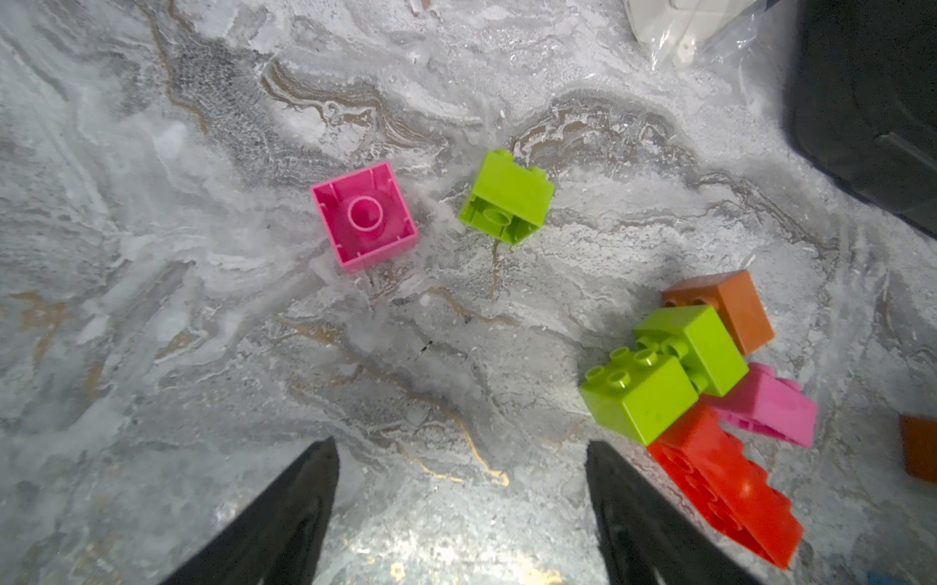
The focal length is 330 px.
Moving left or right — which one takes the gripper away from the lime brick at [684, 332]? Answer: left
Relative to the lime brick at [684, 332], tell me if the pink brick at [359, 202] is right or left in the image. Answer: left
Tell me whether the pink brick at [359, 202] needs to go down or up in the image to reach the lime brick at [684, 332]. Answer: down
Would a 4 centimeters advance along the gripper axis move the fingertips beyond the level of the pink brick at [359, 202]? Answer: no
